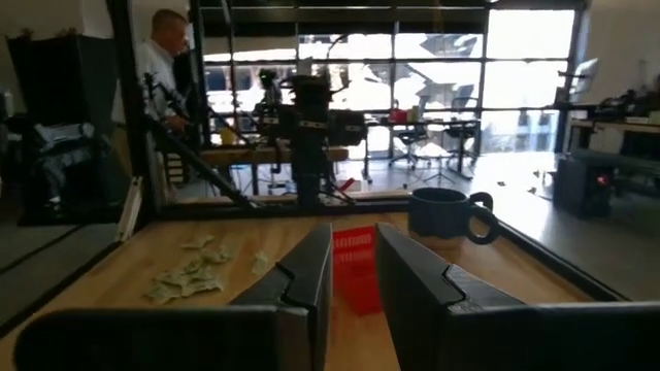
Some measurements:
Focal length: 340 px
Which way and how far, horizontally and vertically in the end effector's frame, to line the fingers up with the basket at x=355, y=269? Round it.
1 in to the right and 10 in down
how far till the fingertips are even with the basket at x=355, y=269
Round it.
13 in
